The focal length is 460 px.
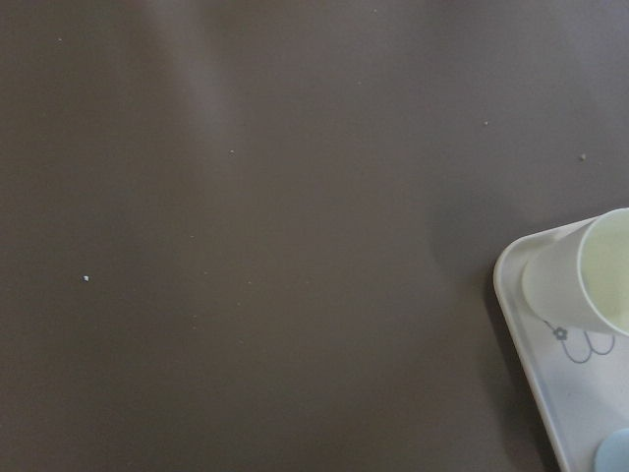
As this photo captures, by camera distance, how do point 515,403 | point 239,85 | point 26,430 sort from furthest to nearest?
point 239,85 → point 515,403 → point 26,430

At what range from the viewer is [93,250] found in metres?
0.323

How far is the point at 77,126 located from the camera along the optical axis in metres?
0.340

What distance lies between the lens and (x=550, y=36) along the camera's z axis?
390 mm

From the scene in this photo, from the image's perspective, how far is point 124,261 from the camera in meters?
0.323

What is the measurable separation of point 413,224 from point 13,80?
32.2 cm

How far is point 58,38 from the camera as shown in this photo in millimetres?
354

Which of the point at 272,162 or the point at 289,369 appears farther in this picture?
the point at 272,162

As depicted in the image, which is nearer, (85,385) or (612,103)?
(85,385)

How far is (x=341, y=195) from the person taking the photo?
346 mm

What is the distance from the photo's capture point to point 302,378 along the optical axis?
316 mm

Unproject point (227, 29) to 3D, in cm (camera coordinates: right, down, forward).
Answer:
(-7.0, -16.8, 36.7)

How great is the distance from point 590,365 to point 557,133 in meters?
0.182

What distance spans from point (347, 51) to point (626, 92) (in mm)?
240

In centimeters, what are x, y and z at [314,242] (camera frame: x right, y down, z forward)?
(0.0, 0.3, 33.7)

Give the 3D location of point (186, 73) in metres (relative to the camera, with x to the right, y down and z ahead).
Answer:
(-0.100, -0.129, 0.356)

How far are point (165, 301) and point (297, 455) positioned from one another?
0.453 feet

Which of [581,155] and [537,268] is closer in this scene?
[537,268]

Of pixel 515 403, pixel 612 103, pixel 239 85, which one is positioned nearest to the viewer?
pixel 515 403

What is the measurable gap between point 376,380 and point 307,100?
21.7 centimetres

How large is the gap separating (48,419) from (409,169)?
307 millimetres

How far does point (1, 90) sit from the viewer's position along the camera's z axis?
13.44 inches

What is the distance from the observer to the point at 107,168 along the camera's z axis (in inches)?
13.22
